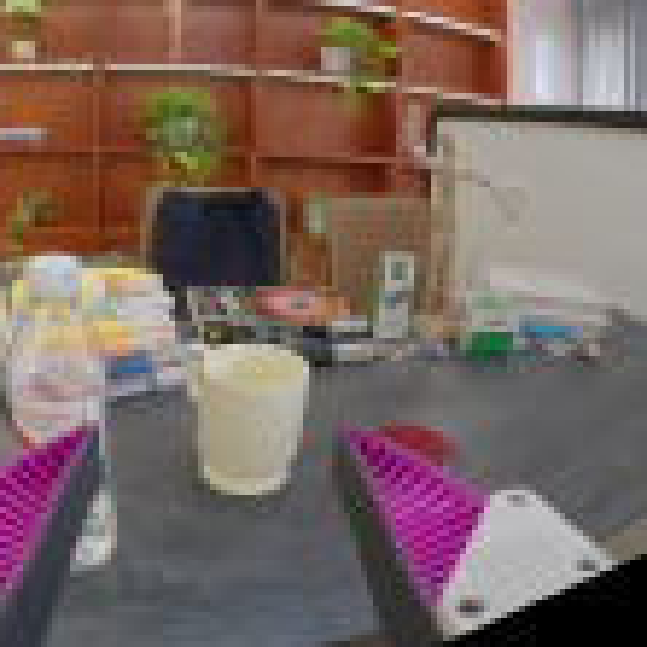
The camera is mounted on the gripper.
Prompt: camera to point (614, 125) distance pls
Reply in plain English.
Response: Approximately 93.1 centimeters.

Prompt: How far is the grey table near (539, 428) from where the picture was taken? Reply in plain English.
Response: Around 55.8 centimeters.

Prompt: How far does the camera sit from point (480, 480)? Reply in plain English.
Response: I'd say 46.4 centimeters.

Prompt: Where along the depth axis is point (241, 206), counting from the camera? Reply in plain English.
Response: It's 123.4 centimeters away.

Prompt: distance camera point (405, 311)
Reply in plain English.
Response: 78.2 centimeters from the camera.

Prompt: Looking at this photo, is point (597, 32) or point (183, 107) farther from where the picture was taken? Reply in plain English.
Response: It's point (597, 32).

